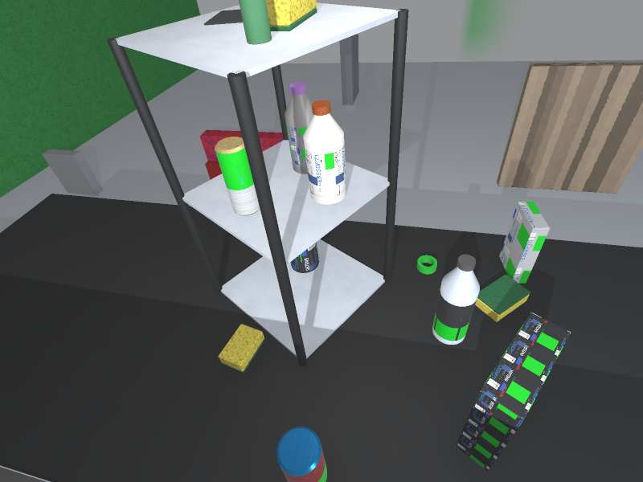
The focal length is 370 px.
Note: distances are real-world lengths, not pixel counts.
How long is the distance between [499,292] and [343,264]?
0.370 meters

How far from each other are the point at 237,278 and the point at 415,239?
0.493 metres

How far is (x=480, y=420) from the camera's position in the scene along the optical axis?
1.744 feet

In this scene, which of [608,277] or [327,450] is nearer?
[327,450]

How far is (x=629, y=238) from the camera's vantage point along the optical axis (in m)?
2.115

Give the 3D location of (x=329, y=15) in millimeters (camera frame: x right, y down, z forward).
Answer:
(12, -331, 539)

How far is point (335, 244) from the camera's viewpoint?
3.372ft

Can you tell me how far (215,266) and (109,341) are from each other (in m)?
0.300

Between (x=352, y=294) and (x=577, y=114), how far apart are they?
209.4 cm

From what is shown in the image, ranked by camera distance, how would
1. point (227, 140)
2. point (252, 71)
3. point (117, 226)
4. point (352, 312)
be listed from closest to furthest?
point (252, 71), point (227, 140), point (352, 312), point (117, 226)

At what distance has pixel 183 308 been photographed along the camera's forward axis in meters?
0.906

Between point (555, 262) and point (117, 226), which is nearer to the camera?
point (555, 262)

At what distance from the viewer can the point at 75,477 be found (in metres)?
0.645

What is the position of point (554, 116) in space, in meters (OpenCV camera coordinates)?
(1.388, -0.743, 2.186)

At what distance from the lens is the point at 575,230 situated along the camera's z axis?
2194mm

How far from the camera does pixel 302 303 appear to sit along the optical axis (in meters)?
0.877

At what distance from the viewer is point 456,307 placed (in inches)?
27.09

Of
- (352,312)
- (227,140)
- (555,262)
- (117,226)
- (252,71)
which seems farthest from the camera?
(117,226)

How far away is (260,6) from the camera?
0.432 metres

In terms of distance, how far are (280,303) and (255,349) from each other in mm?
132

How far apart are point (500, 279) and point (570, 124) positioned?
74.71 inches

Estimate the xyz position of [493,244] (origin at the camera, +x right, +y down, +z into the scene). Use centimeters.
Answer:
(45.6, 1.0, 97.6)
